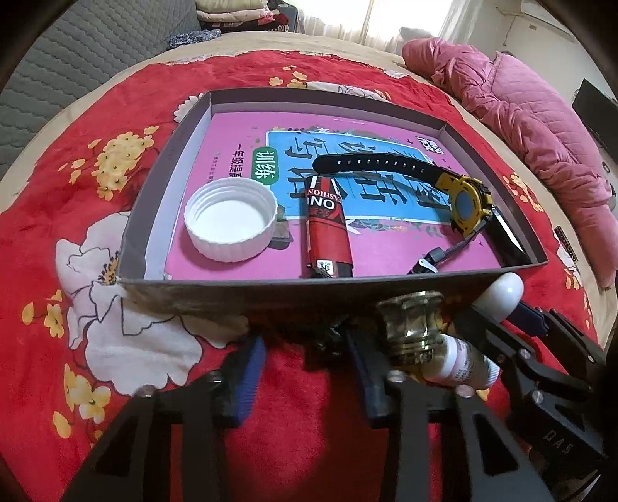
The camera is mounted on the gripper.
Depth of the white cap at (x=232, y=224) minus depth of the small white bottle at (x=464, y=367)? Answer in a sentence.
The camera's distance to the white cap at (x=232, y=224) is greater than its distance to the small white bottle at (x=464, y=367) by 3.2 cm.

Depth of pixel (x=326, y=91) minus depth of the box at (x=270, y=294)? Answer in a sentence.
The camera's distance to pixel (x=326, y=91) is greater than its distance to the box at (x=270, y=294) by 11.3 cm.

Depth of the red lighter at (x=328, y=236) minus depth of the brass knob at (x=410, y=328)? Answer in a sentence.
The camera's distance to the red lighter at (x=328, y=236) is greater than its distance to the brass knob at (x=410, y=328) by 2.6 cm.

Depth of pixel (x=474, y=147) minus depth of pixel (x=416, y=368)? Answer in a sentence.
The camera's distance to pixel (x=474, y=147) is greater than its distance to pixel (x=416, y=368) by 19.5 cm.

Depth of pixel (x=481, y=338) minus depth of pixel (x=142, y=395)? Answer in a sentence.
The camera's distance to pixel (x=481, y=338) is greater than its distance to pixel (x=142, y=395) by 3.4 cm.

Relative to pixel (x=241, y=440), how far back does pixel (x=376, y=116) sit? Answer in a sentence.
Pixel (x=376, y=116) sits deeper in the scene than pixel (x=241, y=440), by 15.3 cm.

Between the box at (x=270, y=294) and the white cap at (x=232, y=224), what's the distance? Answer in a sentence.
The direct distance between the box at (x=270, y=294) and the white cap at (x=232, y=224) works out to 5.5 cm.

